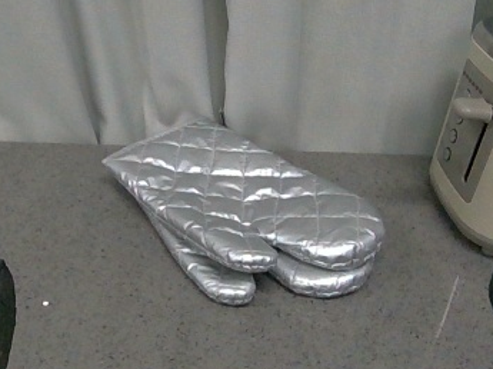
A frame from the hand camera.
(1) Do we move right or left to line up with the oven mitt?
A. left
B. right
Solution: B
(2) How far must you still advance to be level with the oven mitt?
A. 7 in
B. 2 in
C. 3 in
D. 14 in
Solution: D
